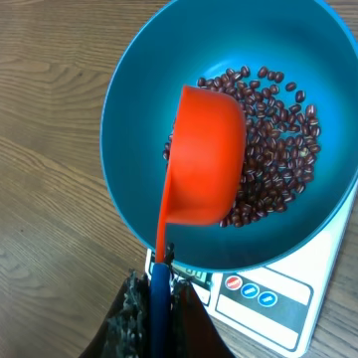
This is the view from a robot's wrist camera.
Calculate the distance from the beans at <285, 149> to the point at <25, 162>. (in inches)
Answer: 14.7 inches.
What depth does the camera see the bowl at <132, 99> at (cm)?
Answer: 24.0 centimeters.
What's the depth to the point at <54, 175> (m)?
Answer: 0.417 meters.
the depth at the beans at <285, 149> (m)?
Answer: 0.216 meters.
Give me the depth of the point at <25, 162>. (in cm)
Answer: 45.3 centimeters.
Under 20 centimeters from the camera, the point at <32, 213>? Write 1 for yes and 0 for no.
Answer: 0
